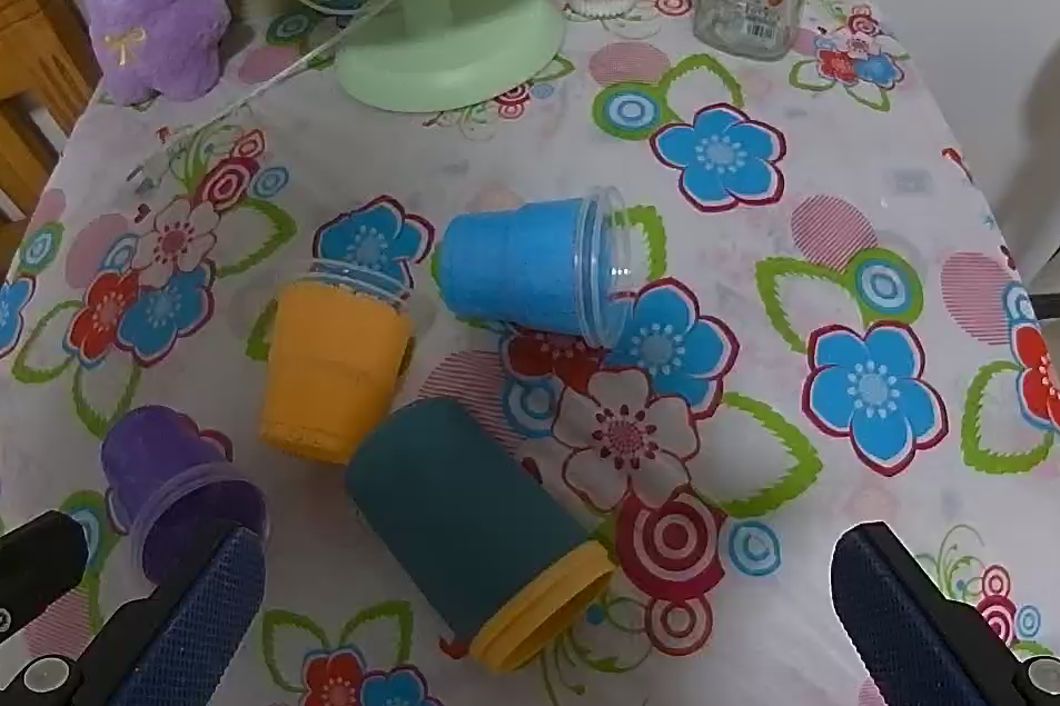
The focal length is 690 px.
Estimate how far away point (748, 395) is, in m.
0.326
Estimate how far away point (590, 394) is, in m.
0.334
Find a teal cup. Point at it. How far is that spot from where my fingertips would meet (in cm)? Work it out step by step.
Where the fingertips would meet: pixel (551, 521), depth ≈ 12.9 cm
Teal cup: pixel (468, 529), depth ≈ 25.0 cm
Forward = object depth - fingertip depth = 25.0 - 12.9 = 12.1 cm
Right of the fingertips ≈ -3.0 cm
Down from the fingertips ≈ 3.8 cm
Straight-line distance = sqrt(forward^2 + right^2 + down^2) = sqrt(12.1^2 + (-3.0)^2 + 3.8^2) = 13.0 cm
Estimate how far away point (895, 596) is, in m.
0.086
